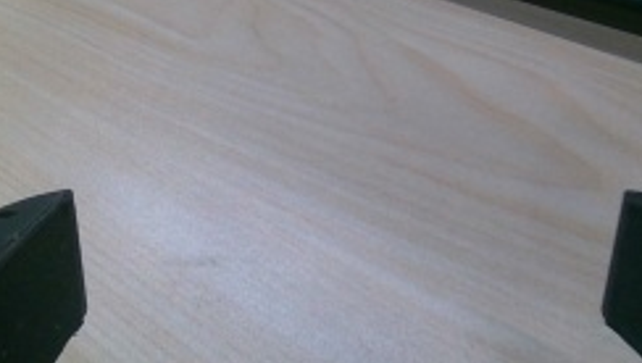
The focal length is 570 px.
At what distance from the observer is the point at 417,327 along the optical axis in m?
0.13

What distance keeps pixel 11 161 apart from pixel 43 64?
1.64 inches

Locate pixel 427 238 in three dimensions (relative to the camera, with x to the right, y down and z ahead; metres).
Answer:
(0.025, 0.014, 0.139)

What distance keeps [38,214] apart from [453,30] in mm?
140

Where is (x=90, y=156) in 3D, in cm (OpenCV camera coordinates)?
(-6.7, -0.7, 16.3)

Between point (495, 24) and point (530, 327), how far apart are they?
0.10 metres

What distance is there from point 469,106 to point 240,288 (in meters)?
0.08

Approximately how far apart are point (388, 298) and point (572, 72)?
0.287 feet

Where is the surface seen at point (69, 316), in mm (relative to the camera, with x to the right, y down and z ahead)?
(-39, 21, 87)

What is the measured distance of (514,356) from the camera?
122 mm

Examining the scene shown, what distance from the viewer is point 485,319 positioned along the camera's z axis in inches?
4.99

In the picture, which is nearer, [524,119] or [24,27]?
[524,119]

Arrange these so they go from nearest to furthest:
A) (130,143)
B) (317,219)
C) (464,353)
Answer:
(464,353) < (317,219) < (130,143)

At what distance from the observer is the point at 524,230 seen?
0.14 meters

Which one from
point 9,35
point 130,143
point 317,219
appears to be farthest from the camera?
point 9,35

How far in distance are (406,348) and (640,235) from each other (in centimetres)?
5.5

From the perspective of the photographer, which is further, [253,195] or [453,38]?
[453,38]

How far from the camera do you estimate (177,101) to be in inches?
6.81

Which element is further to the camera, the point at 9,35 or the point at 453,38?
the point at 9,35

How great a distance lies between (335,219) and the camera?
144 millimetres

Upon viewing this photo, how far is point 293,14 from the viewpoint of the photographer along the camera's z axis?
0.19m

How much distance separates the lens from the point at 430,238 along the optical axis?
0.457ft

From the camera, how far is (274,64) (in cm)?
17.8
